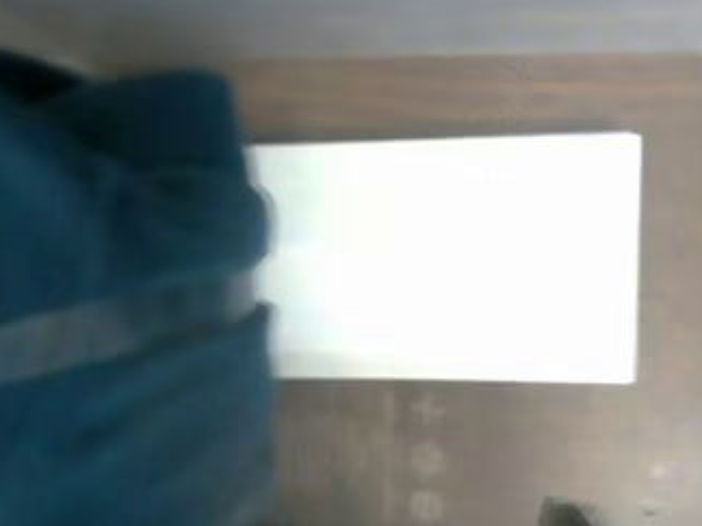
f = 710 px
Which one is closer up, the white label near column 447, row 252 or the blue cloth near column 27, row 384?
blue cloth

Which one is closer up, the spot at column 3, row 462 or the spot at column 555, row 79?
spot at column 3, row 462

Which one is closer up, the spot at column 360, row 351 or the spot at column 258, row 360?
spot at column 258, row 360

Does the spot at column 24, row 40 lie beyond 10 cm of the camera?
Yep

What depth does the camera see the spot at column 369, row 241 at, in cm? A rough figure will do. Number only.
21

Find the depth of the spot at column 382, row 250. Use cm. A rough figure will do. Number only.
21

